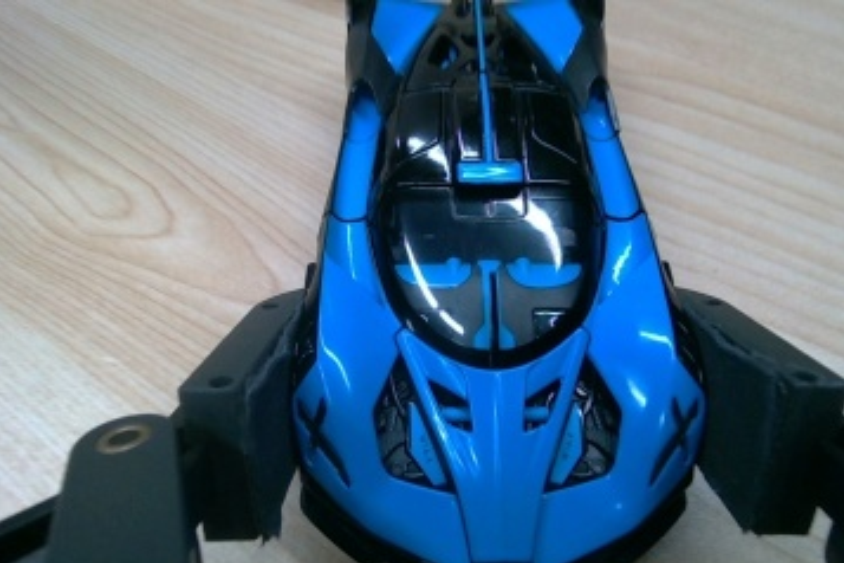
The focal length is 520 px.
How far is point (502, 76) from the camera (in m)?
0.090
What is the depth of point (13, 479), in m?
0.100
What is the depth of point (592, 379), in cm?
7.0
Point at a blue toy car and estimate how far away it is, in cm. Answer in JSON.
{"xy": [500, 412], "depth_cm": 6.7}
